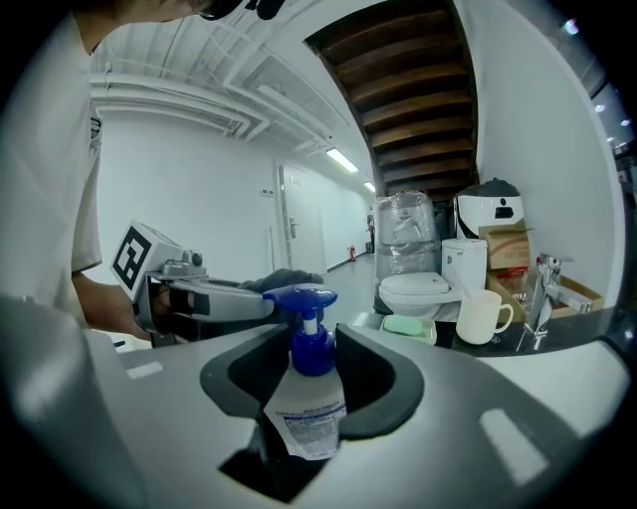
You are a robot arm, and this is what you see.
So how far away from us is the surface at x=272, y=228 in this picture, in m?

2.00

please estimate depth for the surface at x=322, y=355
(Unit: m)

0.09

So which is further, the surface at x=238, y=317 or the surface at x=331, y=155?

surface at x=331, y=155

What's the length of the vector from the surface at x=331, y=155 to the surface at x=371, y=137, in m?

1.10

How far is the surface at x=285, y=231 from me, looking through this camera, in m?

2.16

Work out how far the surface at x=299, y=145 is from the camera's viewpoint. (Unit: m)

2.14

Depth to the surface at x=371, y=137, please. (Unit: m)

1.40

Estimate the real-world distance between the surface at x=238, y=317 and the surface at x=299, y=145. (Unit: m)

2.69

